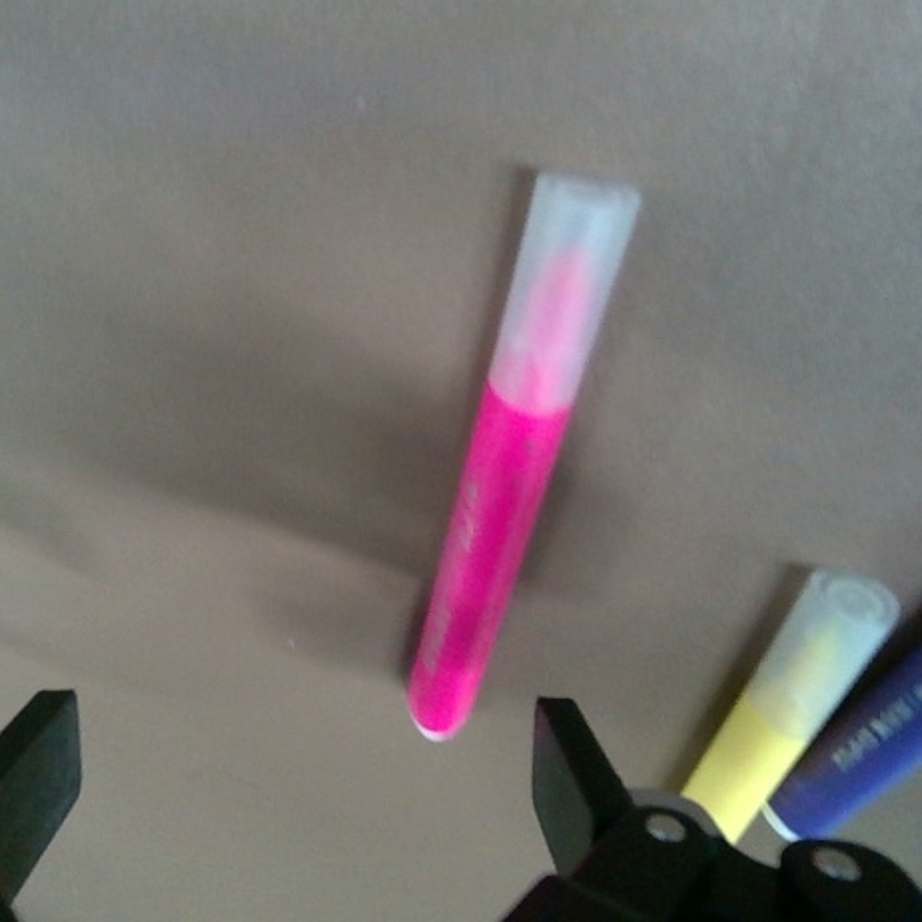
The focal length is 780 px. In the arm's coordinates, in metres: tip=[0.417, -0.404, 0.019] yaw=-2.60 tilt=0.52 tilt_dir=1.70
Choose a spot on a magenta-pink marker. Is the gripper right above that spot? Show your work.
Magenta-pink marker: at (577, 232)
Spot straight below the gripper: (340, 638)
Error right in the image ≈ 0.043 m
Error up in the image ≈ 0.106 m
Image right, in the arm's axes = (cos(yaw), sin(yaw)) = (cos(-2.60), sin(-2.60)) = (-0.857, -0.516)
Image up, in the arm's axes = (-sin(yaw), cos(yaw)) = (0.516, -0.857)
Move = error right * image right + error up * image up = 0.043 * (-0.857, -0.516) + 0.106 * (0.516, -0.857) = (0.018, -0.113) m
New position = tip + move = (0.417, -0.404) + (0.018, -0.113) = (0.435, -0.517) m
Distance to move = sqrt(0.018^2 + (-0.113)^2) = 0.114 m
Lined up (within 0.02 m)? 0.114 >= 0.02, so no
